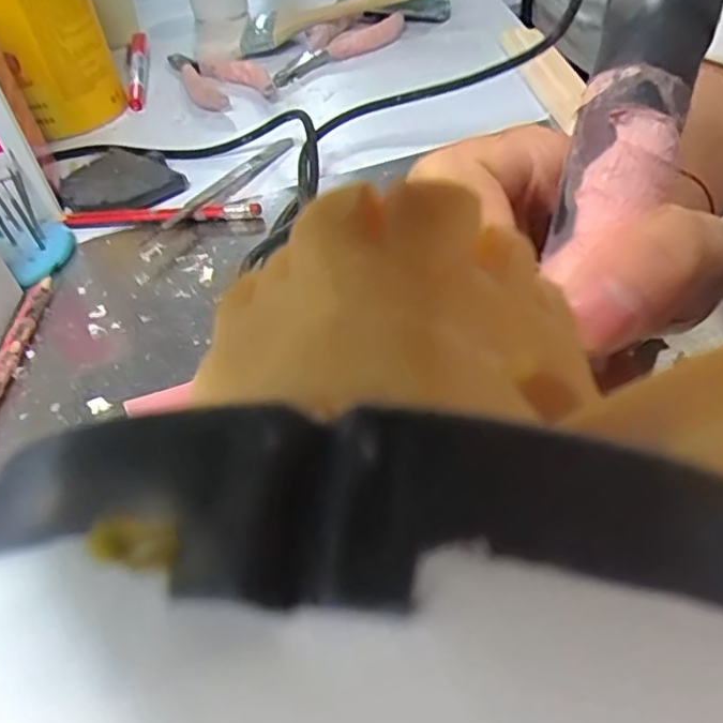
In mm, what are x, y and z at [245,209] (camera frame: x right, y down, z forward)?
(-62, -81, 343)

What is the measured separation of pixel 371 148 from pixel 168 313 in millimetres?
173

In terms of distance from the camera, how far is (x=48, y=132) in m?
0.43

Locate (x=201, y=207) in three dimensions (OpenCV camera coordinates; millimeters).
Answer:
(-85, -82, 341)

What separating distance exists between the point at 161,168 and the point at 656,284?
1.046 ft

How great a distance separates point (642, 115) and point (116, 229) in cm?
28.0

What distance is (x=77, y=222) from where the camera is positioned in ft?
1.16

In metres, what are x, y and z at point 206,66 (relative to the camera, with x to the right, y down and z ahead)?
(-0.118, -0.224, 0.492)

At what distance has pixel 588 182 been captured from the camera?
0.15 metres

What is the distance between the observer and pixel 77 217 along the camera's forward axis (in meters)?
0.35

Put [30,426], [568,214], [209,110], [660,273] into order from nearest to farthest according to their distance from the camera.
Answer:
[660,273], [568,214], [30,426], [209,110]

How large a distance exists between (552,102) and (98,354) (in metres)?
0.31

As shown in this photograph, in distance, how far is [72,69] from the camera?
42.3cm

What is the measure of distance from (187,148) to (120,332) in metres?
0.17

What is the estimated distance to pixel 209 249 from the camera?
0.33 metres

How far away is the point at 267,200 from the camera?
0.35 metres

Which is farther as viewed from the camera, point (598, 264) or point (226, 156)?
point (226, 156)

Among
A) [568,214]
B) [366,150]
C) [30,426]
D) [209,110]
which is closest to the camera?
[568,214]

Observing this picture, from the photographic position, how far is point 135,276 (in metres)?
0.31

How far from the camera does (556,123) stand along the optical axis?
39.1 cm

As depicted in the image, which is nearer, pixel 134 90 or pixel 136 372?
pixel 136 372

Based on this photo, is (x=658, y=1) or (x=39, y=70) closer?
(x=658, y=1)

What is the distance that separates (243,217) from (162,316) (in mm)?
82
